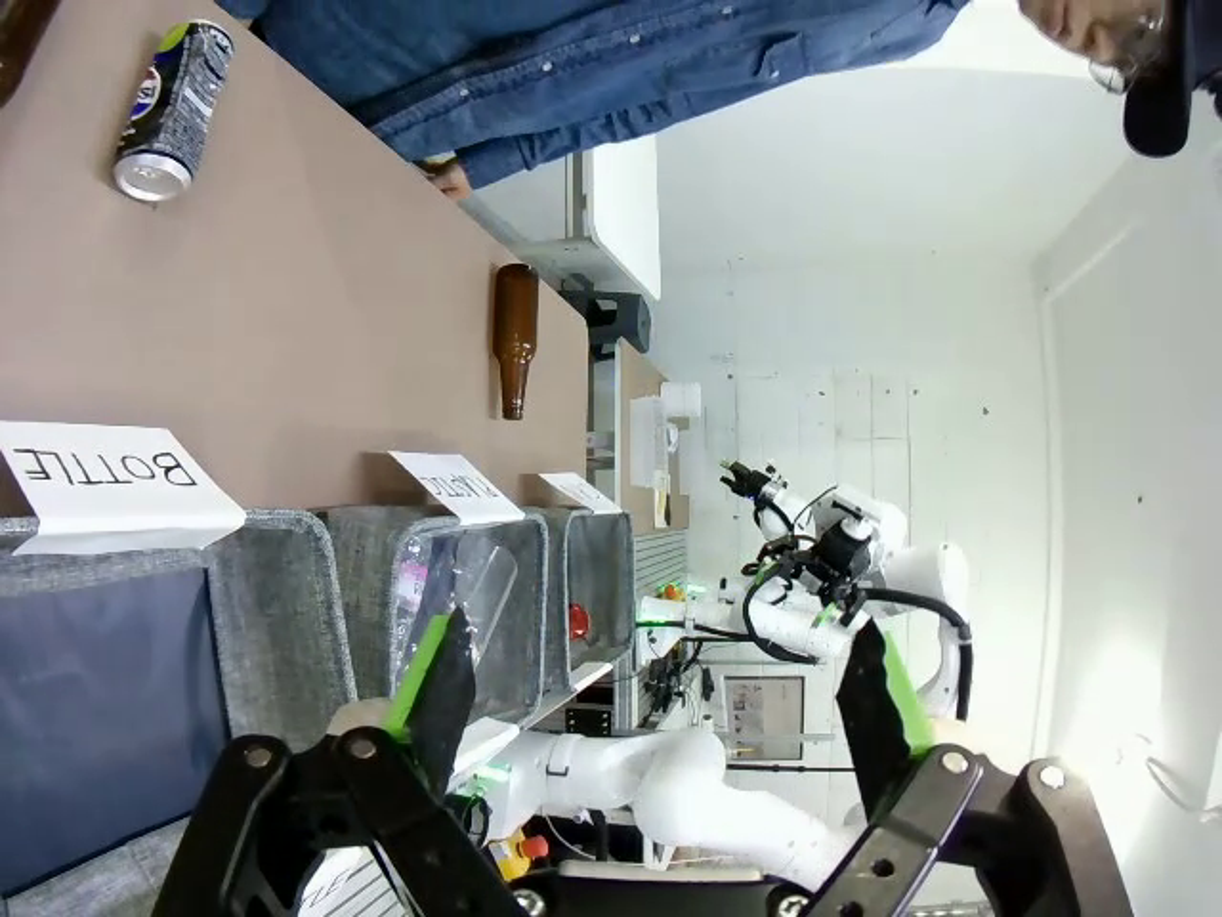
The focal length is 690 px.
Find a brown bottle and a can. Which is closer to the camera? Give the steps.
Brown bottle: pixel (516, 310), depth ≈ 83.6 cm
Can: pixel (159, 157), depth ≈ 31.0 cm
Depths: 31.0 < 83.6
Closer to the camera: can
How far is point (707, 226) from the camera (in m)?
3.24
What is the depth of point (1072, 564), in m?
2.66
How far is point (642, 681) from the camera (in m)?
2.15
